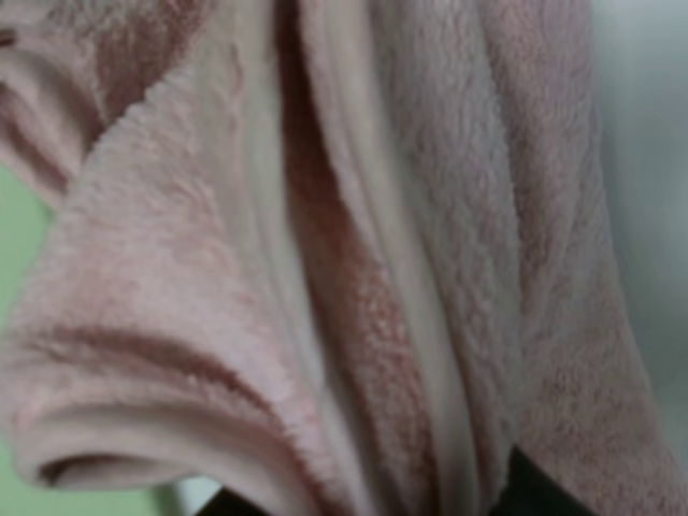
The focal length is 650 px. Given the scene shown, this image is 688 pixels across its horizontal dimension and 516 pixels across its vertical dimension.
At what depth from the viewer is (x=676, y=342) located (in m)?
0.233

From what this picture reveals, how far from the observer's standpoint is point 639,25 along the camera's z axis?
0.686 ft

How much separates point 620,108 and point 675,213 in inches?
1.65

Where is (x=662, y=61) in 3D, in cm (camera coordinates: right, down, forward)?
(10.4, -6.3, 21.1)

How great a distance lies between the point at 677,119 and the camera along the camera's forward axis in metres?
0.215

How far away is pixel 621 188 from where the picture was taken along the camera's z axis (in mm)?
218

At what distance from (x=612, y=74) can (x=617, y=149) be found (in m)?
0.024

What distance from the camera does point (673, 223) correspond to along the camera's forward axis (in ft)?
0.734

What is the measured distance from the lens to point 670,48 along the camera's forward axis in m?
0.210

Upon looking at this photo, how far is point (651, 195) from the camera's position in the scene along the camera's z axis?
8.65 inches

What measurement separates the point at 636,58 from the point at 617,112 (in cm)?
1.8

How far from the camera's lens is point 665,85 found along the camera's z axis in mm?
213

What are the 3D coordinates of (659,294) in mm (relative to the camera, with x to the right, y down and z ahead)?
(112, 13, 229)

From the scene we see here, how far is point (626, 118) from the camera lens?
213 mm

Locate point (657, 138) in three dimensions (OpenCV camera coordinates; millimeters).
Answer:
(104, -39, 215)
